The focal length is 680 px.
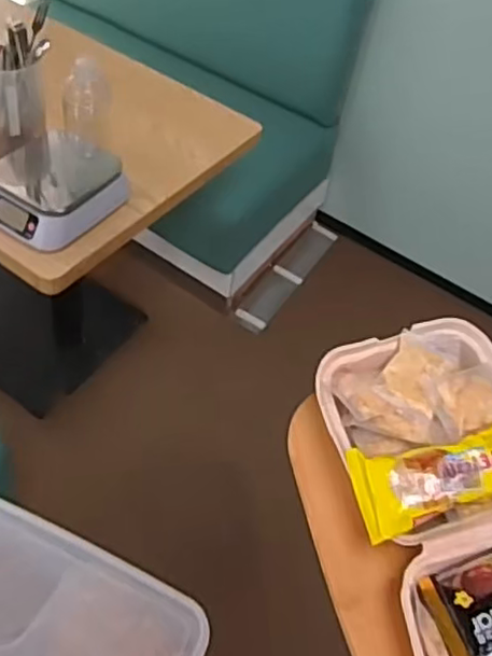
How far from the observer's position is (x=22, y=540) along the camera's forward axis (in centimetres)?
56.5

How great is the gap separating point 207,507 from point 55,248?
65.0cm

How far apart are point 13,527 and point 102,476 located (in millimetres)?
893

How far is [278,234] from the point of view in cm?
216.2

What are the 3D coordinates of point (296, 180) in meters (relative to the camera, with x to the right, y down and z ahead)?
(0.143, -0.424, 1.847)

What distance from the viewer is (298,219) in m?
2.17

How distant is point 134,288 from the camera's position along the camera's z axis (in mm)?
1876

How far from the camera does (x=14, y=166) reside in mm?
1182

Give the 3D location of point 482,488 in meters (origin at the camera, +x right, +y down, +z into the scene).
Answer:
(0.158, 0.100, 0.473)

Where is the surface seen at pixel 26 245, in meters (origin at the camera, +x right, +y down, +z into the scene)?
(-0.339, -0.137, 1.052)

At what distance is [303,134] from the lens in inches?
72.24

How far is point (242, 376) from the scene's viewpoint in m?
1.91

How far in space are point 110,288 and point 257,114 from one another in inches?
25.81

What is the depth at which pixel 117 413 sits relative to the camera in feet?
5.95

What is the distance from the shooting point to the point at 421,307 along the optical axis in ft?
7.12

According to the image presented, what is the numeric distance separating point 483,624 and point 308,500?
0.14m
